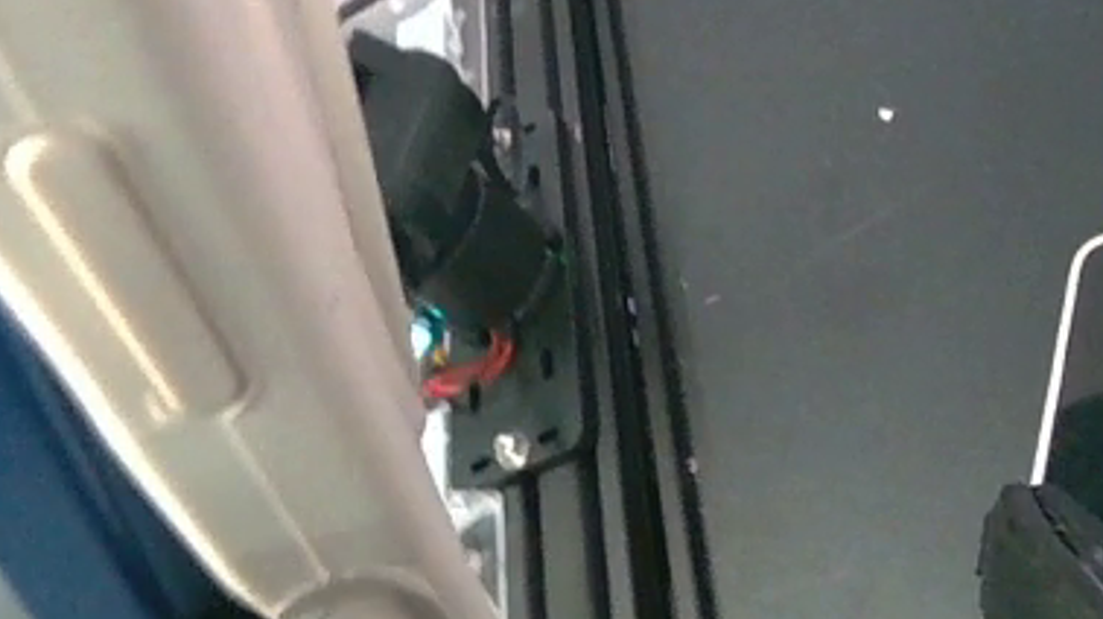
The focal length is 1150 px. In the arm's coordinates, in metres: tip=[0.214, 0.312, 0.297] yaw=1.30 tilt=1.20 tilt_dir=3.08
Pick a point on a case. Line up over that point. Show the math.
Case: at (126, 118)
Spot straight below the gripper: (701, 547)
Error right in the image ≈ 0.000 m
Error up in the image ≈ 0.000 m
Image right, in the arm's axes = (cos(yaw), sin(yaw)) = (cos(1.30), sin(1.30)) = (0.267, 0.964)
Image up, in the arm's axes = (-sin(yaw), cos(yaw)) = (-0.964, 0.267)
Move = error right × image right + error up × image up = 0.000 × (0.267, 0.964) + 0.000 × (-0.964, 0.267) = (0.000, 0.000) m
Target = tip + move = (0.214, 0.312) + (0.000, 0.000) = (0.214, 0.312) m
Distance to move = √(0.000² + 0.000²) = 0.000 m
Lined up before moving (within 0.02 m)? 0.000 < 0.02, so yes
